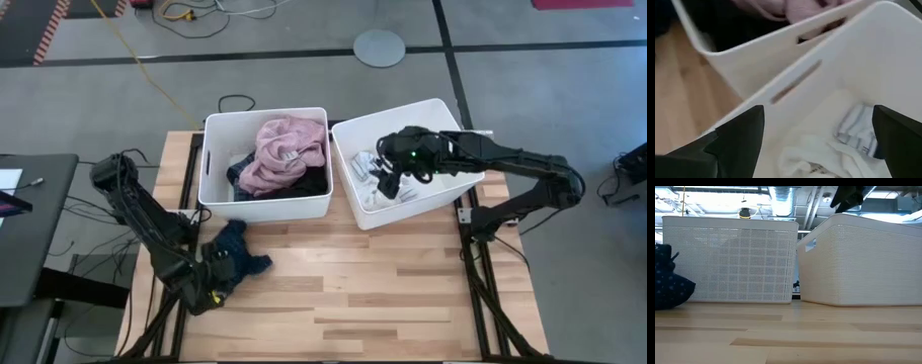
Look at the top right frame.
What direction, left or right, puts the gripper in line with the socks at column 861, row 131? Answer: Right
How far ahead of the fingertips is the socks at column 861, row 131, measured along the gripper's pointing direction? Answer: Roughly 0.222 m
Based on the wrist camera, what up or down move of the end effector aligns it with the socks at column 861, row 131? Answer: 0.166 m down
